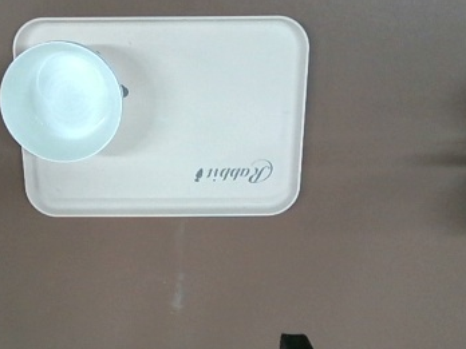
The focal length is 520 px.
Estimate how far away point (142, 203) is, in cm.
59.5
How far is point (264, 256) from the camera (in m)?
0.61
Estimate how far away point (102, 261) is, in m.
0.62
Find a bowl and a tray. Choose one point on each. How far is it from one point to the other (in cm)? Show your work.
Bowl: pixel (60, 99), depth ≈ 54.4 cm
Tray: pixel (239, 91), depth ≈ 55.7 cm
Difference in the image plane ≈ 18.9 cm
Depth difference = 55.7 - 54.4 = 1.3 cm
Distance = sqrt(difference in the image plane^2 + depth difference^2) = sqrt(18.9^2 + 1.3^2) = 18.9 cm
